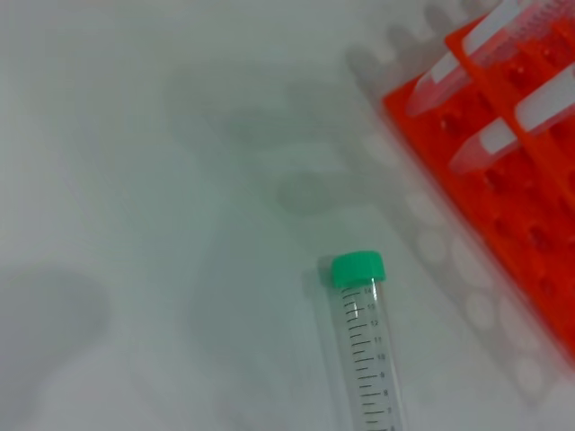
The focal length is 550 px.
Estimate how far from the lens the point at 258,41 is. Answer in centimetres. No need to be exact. Its depth is about 25 centimetres.
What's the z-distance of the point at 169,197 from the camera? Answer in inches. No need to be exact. Roughly 8 inches from the viewpoint.
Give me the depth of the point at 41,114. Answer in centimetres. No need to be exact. Roughly 19 centimetres from the viewpoint.
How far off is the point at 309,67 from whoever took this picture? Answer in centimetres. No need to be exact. Looks like 26 centimetres.
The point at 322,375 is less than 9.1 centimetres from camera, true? No.
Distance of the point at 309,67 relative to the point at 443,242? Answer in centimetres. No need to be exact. Roughly 10 centimetres in a straight line.
